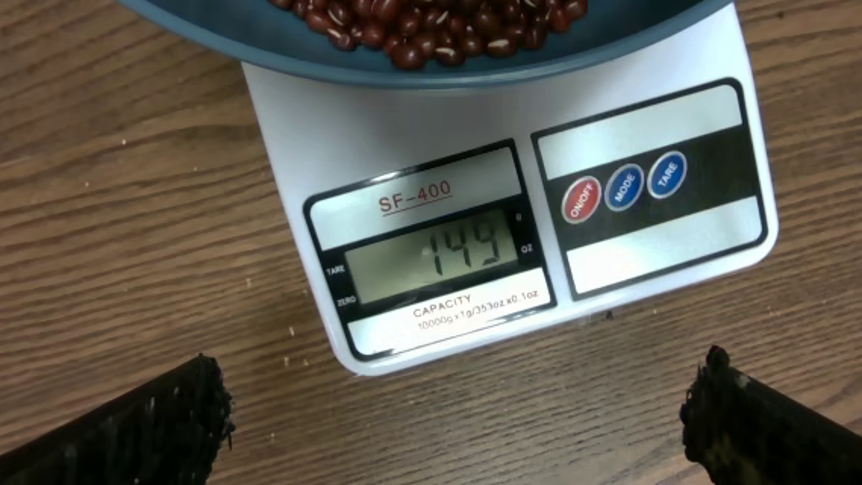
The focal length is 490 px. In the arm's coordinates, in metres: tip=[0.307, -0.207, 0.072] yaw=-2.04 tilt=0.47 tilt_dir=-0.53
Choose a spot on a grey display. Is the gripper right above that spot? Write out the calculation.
Grey display: at (437, 255)
Where the gripper would land: (459, 319)
Error right in the image ~ -0.007 m
Error up in the image ~ 0.021 m
Image right, in the arm's axes = (cos(yaw), sin(yaw)) = (cos(-2.04), sin(-2.04)) = (-0.452, -0.892)
Image up, in the arm's axes = (-sin(yaw), cos(yaw)) = (0.892, -0.452)
Move = error right * image right + error up * image up = -0.007 * (-0.452, -0.892) + 0.021 * (0.892, -0.452) = (0.022, -0.003) m
Goal = tip + move = (0.307, -0.207) + (0.022, -0.003) = (0.329, -0.210) m
Distance to move = sqrt(0.022**2 + (-0.003)**2) = 0.022 m
Lined up (within 0.02 m)? 0.022 >= 0.02, so no
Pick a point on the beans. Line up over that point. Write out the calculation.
Beans: at (421, 0)
Where the gripper would land: (459, 319)
Error right in the image ~ -0.010 m
Error up in the image ~ 0.087 m
Image right, in the arm's axes = (cos(yaw), sin(yaw)) = (cos(-2.04), sin(-2.04)) = (-0.452, -0.892)
Image up, in the arm's axes = (-sin(yaw), cos(yaw)) = (0.892, -0.452)
Move = error right * image right + error up * image up = -0.010 * (-0.452, -0.892) + 0.087 * (0.892, -0.452) = (0.082, -0.030) m
Goal = tip + move = (0.307, -0.207) + (0.082, -0.030) = (0.389, -0.237) m
Distance to move = sqrt(0.082**2 + (-0.030)**2) = 0.087 m
Already lined up (within 0.02 m)? 0.087 >= 0.02, so no
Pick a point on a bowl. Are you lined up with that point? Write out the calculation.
Bowl: at (164, 15)
Where the gripper would land: (459, 319)
Error right in the image ~ -0.045 m
Error up in the image ~ 0.061 m
Image right, in the arm's axes = (cos(yaw), sin(yaw)) = (cos(-2.04), sin(-2.04)) = (-0.452, -0.892)
Image up, in the arm's axes = (-sin(yaw), cos(yaw)) = (0.892, -0.452)
Move = error right * image right + error up * image up = -0.045 * (-0.452, -0.892) + 0.061 * (0.892, -0.452) = (0.075, 0.013) m
Goal = tip + move = (0.307, -0.207) + (0.075, 0.013) = (0.382, -0.194) m
Distance to move = sqrt(0.075**2 + 0.013**2) = 0.076 m
Lined up (within 0.02 m)? 0.076 >= 0.02, so no
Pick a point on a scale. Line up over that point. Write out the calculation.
Scale: at (662, 267)
Where the gripper would land: (459, 319)
Error right in the image ~ 0.067 m
Error up in the image ~ 0.018 m
Image right, in the arm's axes = (cos(yaw), sin(yaw)) = (cos(-2.04), sin(-2.04)) = (-0.452, -0.892)
Image up, in the arm's axes = (-sin(yaw), cos(yaw)) = (0.892, -0.452)
Move = error right * image right + error up * image up = 0.067 * (-0.452, -0.892) + 0.018 * (0.892, -0.452) = (-0.014, -0.068) m
Goal = tip + move = (0.307, -0.207) + (-0.014, -0.068) = (0.293, -0.275) m
Distance to move = sqrt((-0.014)**2 + (-0.068)**2) = 0.069 m
Already lined up (within 0.02 m)? 0.069 >= 0.02, so no
